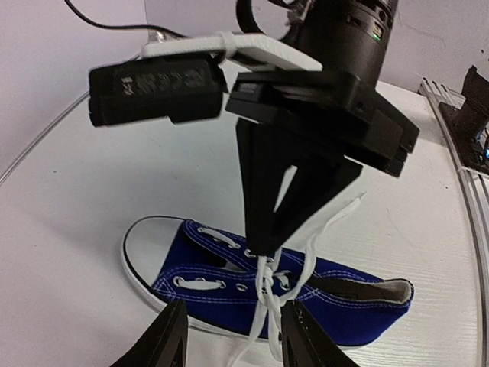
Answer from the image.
Aligning the TCP with the blue shoe requires a shift to the left.
The forward distance from the fingertips along the tool axis to the blue shoe is 93 millimeters.
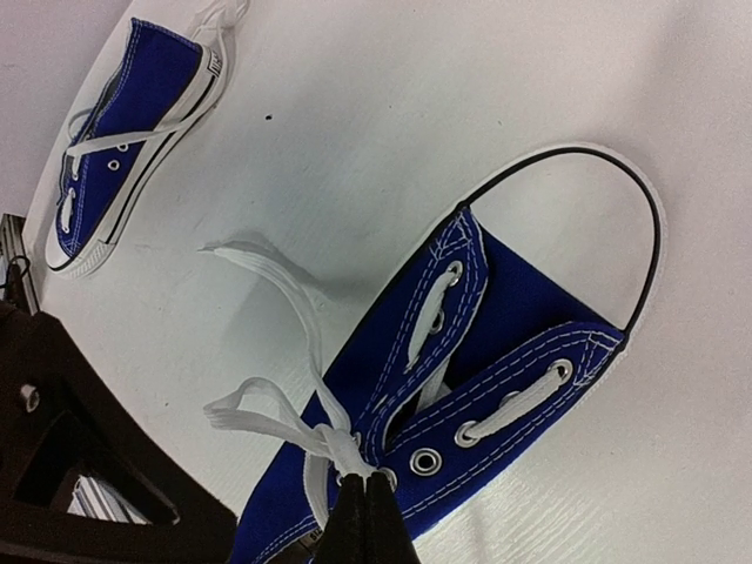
Aligning the TCP with the blue shoe at x=168, y=81 requires a shift to the left.
The forward distance from the fingertips along the tool axis to the blue shoe at x=168, y=81 is 206 millimeters.
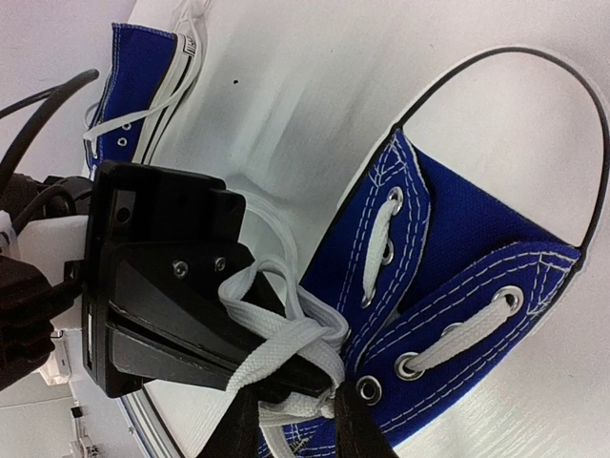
Aligning the TCP with the blue shoe at x=155, y=62 requires a shift to the left.
The forward distance from the fingertips along the tool axis to the blue shoe at x=155, y=62 is 206 millimeters.
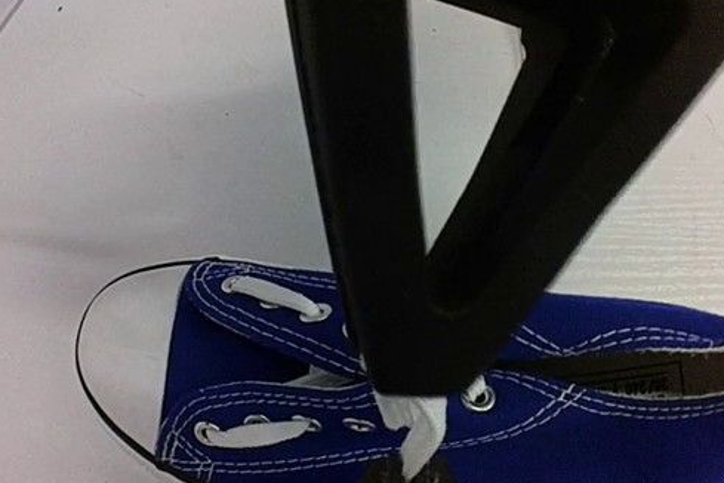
Aligning the TCP with the blue shoe requires a shift to the right.
The forward distance from the fingertips along the tool axis to the blue shoe is 29 millimeters.
